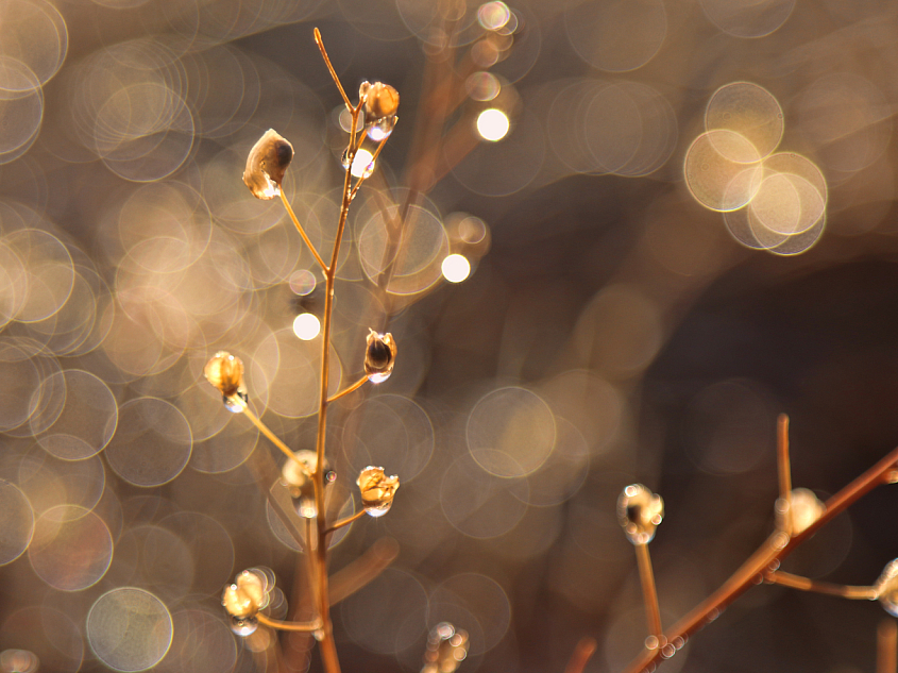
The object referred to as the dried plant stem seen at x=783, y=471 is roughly 1.0 centimetres long.
